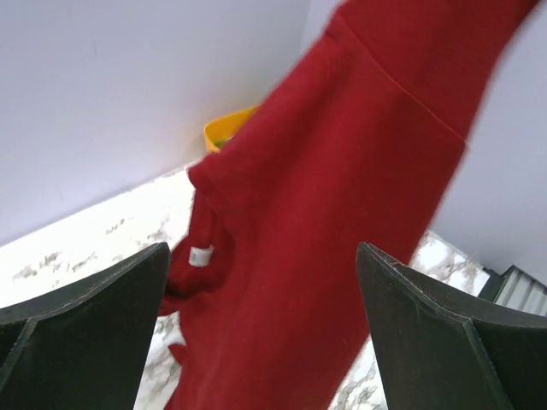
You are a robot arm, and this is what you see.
* **the spot at (20, 77) depth:** 500 millimeters
* **dist the spot at (525, 177) to the spot at (197, 26):** 736 millimeters
* **range the spot at (20, 77) to the spot at (22, 115):** 63 millimeters
* **camera-to-spot at (4, 247) distance:** 636 millimeters
* **the spot at (197, 26) depth:** 658 millimeters
